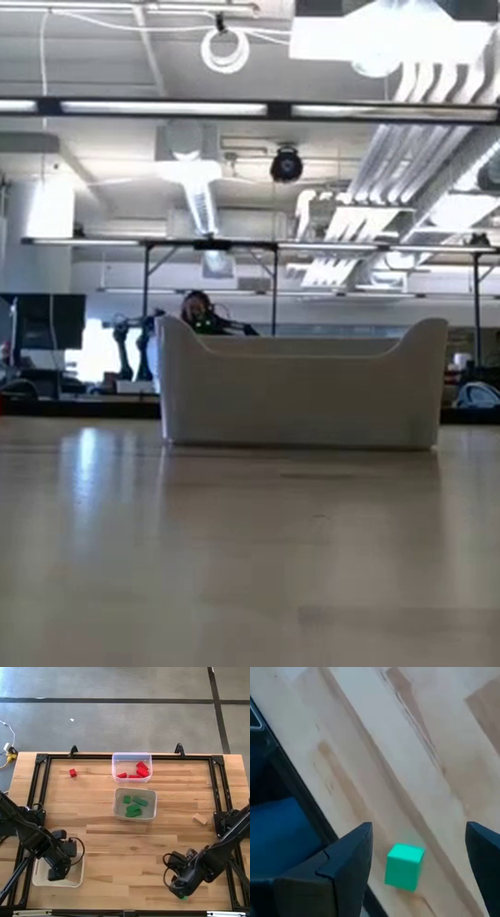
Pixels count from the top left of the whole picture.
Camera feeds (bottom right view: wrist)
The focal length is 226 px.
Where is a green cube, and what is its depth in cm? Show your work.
Pixel: (403, 865)
Endpoints: (398, 888), (407, 845)
Size in pixels = √((407 − 398)² + (888 − 845)²) = 44 px
True size ≈ 4.1 cm
Depth = focal length × true size ÷ size in pixels = 226 × 4.1 ÷ 44 = 21.1 cm
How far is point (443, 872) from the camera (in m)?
0.22
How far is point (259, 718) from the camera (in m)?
0.24
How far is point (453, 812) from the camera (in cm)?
21.2
